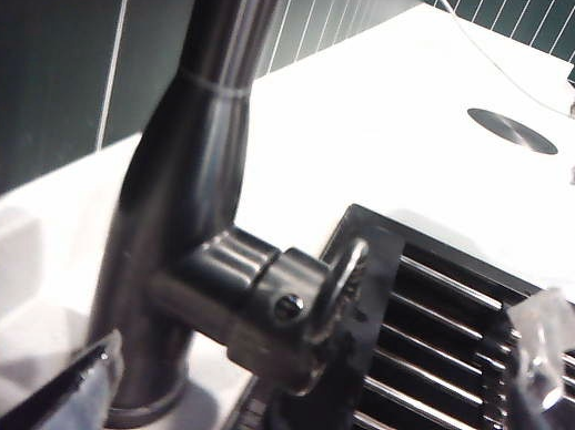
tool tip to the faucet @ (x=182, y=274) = 8.7 centimetres
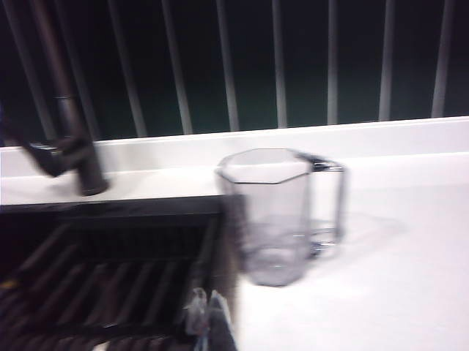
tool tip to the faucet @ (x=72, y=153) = 41.1 centimetres
